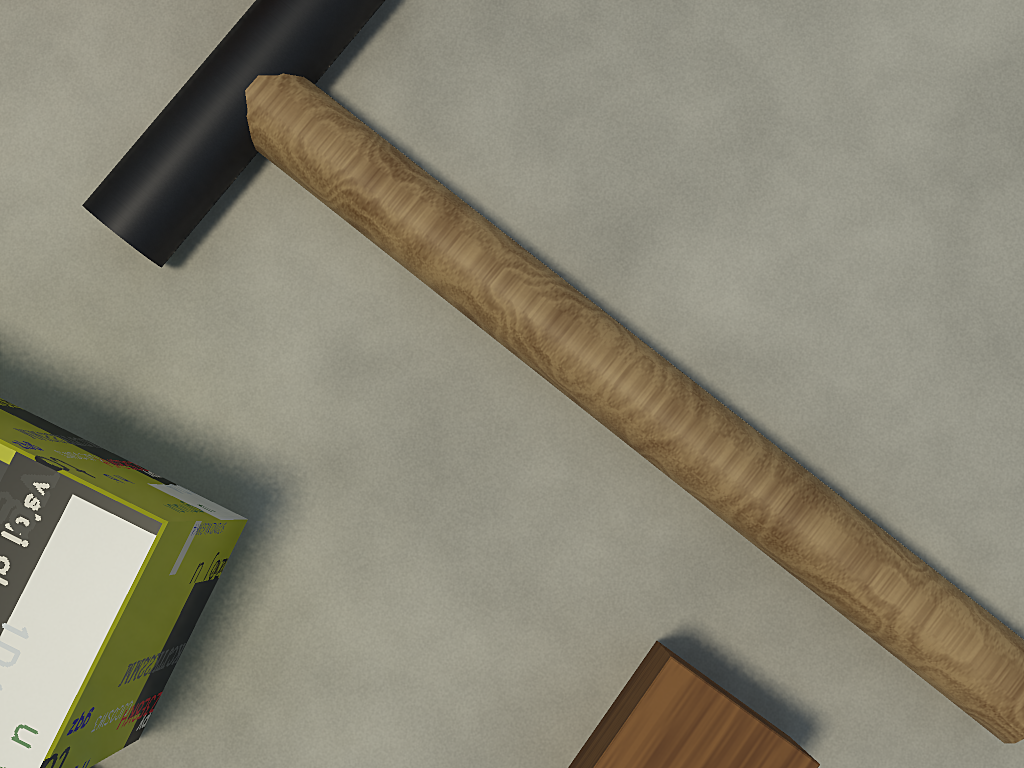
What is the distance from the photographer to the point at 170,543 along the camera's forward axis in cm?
27.7

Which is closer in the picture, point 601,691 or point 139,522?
point 139,522

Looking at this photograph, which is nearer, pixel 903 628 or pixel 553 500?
pixel 903 628

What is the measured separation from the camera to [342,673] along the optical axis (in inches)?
13.24

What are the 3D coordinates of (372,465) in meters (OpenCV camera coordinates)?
(-0.040, 0.023, 0.342)

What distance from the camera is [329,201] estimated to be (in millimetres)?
332

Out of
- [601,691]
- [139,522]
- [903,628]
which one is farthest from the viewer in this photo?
[601,691]

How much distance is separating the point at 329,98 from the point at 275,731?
17.7 centimetres

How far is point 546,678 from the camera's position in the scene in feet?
1.099

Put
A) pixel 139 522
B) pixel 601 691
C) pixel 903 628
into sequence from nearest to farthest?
pixel 139 522
pixel 903 628
pixel 601 691

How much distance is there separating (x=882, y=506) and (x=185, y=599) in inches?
7.56

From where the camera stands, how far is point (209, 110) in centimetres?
32.7

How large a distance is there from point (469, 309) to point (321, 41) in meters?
0.086

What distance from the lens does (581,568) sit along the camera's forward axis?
0.338m

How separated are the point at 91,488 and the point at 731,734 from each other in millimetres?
163

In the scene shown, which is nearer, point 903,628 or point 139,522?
point 139,522

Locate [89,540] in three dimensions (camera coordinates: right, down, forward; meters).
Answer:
(-0.094, 0.035, 0.267)

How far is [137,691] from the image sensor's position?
30.9 cm

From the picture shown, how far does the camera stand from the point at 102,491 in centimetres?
26.8

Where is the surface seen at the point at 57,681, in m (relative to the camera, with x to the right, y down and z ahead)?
(-0.100, 0.065, 0.264)

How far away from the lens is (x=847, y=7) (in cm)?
35.3

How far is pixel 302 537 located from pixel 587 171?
133 mm

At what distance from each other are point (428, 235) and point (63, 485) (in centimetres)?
11.4
